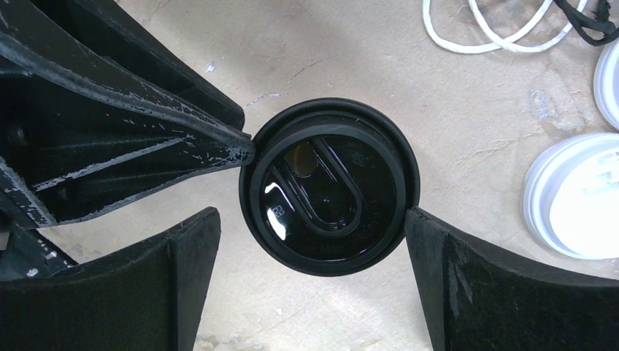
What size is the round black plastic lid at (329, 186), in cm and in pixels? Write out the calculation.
Actual span ≈ 8.3 cm
Edge pixels: (294, 269), (364, 105)
Span in the image = √((364 - 294)² + (269 - 105)²) = 178 px
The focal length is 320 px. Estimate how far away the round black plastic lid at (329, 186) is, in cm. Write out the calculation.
Distance = focal length · actual span / span in the image = 320 · 8.3 / 178 = 14.9 cm
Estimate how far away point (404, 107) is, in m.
0.232
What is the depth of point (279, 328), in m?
0.286
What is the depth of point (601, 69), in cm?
20.3
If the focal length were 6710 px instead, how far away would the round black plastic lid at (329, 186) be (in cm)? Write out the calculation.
Distance = focal length · actual span / span in the image = 6710 · 8.3 / 178 = 312.9 cm
